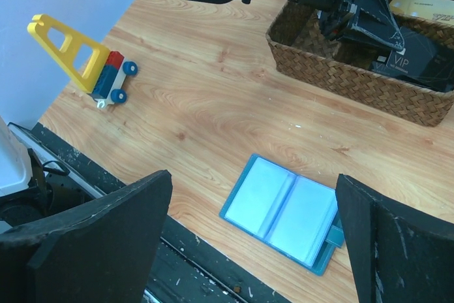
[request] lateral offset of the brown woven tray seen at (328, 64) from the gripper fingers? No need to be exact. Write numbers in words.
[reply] right by nine centimetres
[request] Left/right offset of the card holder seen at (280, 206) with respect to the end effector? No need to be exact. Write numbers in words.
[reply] right by three centimetres
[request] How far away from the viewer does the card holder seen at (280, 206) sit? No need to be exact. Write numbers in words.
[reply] thirty-seven centimetres
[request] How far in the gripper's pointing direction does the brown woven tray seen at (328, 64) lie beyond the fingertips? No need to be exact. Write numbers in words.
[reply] twenty-four centimetres
